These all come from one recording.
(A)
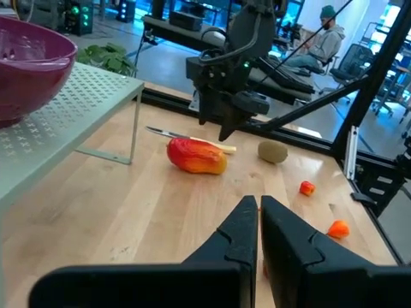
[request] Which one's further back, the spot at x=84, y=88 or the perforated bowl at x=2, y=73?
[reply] the spot at x=84, y=88
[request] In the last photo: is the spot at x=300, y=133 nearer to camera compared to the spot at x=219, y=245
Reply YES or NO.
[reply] NO
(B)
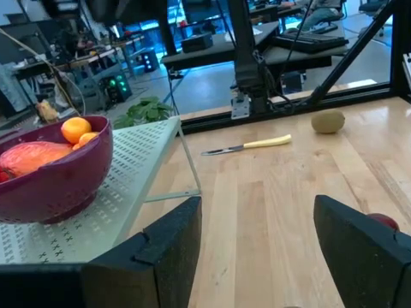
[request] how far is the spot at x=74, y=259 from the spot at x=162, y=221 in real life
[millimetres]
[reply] around 189 mm
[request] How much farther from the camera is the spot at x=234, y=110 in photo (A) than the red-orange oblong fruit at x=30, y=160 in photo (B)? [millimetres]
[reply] 174 mm
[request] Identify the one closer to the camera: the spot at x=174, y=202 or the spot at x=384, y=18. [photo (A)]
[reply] the spot at x=174, y=202
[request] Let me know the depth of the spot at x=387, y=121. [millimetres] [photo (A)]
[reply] around 4404 mm
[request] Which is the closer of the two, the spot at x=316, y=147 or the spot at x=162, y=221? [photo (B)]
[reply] the spot at x=162, y=221
